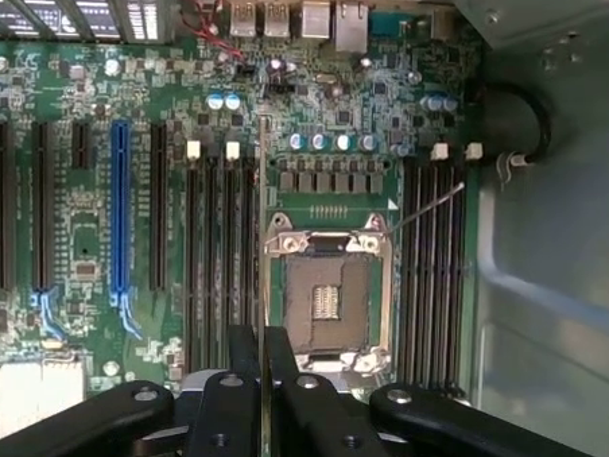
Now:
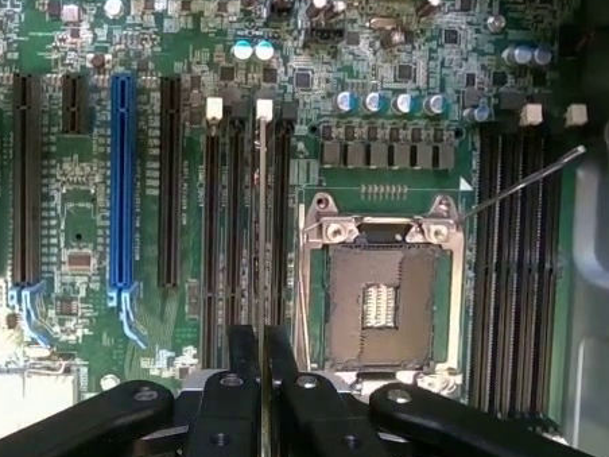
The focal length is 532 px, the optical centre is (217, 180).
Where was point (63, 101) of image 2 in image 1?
[73, 143]
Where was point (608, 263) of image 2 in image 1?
[502, 266]
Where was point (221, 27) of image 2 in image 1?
[198, 82]
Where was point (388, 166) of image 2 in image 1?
[331, 191]
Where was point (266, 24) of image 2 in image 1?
[234, 80]
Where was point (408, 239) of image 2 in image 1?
[348, 248]
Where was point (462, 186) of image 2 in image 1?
[390, 206]
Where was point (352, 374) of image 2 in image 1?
[304, 356]
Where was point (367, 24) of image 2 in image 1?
[313, 79]
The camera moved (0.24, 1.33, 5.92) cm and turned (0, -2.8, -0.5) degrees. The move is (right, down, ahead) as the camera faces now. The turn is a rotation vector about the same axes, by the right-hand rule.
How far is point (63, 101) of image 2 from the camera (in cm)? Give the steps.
In image 1: (73, 143)
Lens distortion: small
With the camera's turn undone = (73, 143) rotated by (0, 2.8, 0.5) degrees = (101, 142)
Parallax in y = 142 − 101 = 41 px
Pixels from centre = 142 − 180 = -38 px
Depth = (focal length × move down − pixels from centre × move ahead) / parallax = (532 × 1.33 − (-38) × 5.92) / 41 = (707.56 − (-224.96)) / 41 = 932.52 / 41 = 22.7 cm
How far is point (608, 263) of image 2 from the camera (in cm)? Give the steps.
In image 1: (502, 266)
Lens distortion: too large to triangulate
Estimated depth ≈ 22.8 cm
